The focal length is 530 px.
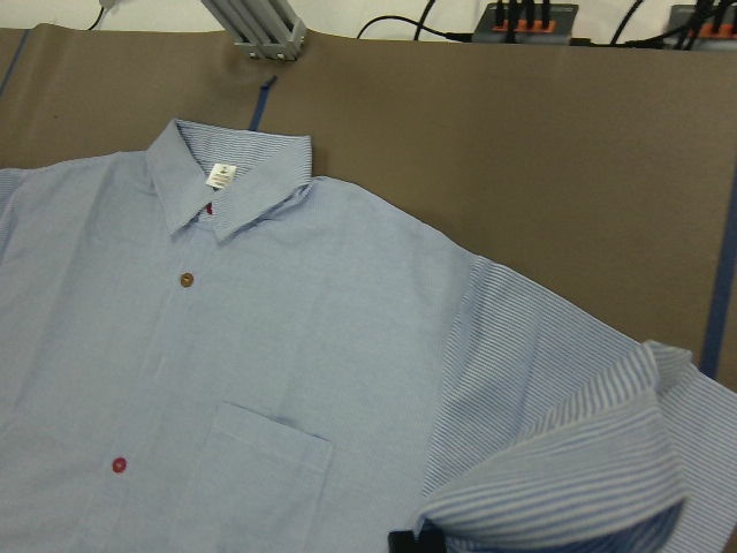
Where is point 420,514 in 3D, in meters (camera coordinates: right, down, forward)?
(0.015, 0.071, 0.158)

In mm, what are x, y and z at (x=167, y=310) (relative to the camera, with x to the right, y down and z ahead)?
(-183, 32, 481)

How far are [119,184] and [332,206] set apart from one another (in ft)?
0.820

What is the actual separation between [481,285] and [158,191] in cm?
32.8

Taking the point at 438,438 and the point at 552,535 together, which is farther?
the point at 438,438

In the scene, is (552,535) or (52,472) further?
(52,472)

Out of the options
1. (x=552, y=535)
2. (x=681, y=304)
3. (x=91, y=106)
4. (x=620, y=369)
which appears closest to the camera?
(x=552, y=535)

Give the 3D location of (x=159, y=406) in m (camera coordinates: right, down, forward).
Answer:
(-0.179, 0.111, 0.452)

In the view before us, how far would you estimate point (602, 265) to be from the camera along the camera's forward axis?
37.1 cm

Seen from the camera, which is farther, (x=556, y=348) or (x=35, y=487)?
(x=35, y=487)

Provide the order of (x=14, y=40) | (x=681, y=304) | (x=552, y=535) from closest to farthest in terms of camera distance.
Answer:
(x=552, y=535), (x=681, y=304), (x=14, y=40)

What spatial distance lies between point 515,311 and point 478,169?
119 millimetres

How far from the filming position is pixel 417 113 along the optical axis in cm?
45.4

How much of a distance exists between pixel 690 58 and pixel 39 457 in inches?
24.94

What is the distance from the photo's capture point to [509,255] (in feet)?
1.296

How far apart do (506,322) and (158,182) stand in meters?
0.357

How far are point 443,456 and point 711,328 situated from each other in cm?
19.1

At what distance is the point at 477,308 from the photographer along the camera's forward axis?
38.0cm

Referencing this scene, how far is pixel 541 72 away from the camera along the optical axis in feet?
1.397

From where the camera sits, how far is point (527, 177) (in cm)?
40.6

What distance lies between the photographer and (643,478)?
154 millimetres

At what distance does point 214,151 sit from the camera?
515mm

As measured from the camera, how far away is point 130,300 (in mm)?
497
